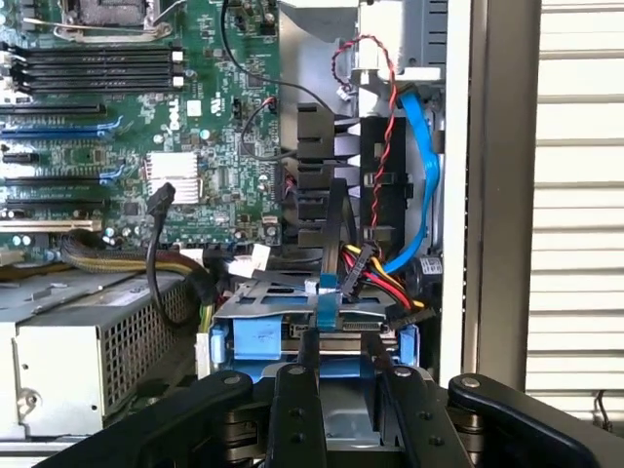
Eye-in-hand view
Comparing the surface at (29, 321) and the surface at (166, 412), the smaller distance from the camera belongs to the surface at (166, 412).
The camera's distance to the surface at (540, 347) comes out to 14.9 inches.
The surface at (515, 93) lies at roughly 7.2 inches from the camera.
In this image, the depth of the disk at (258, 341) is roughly 8.4 inches.
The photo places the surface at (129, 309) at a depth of 9.4 inches.
